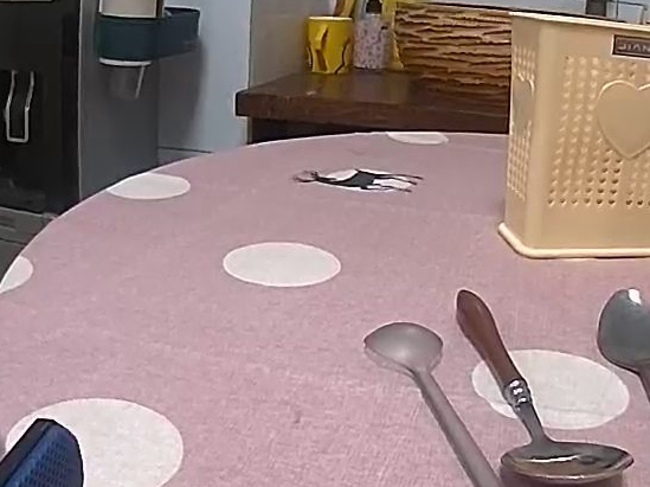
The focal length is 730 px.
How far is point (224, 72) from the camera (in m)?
1.135
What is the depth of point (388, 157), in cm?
69.8
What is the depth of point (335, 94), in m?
1.086
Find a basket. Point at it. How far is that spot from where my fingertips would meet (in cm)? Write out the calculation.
Where the fingertips would meet: pixel (371, 401), depth ≈ 13.1 cm
Basket: pixel (452, 46), depth ≈ 103.0 cm
Forward = object depth - fingertip depth = 103.0 - 13.1 = 89.9 cm
Right of the fingertips ≈ 11.6 cm
Down from the fingertips ≈ -27.4 cm
Total distance = sqrt(forward^2 + right^2 + down^2) = sqrt(89.9^2 + 11.6^2 + (-27.4)^2) = 94.7 cm
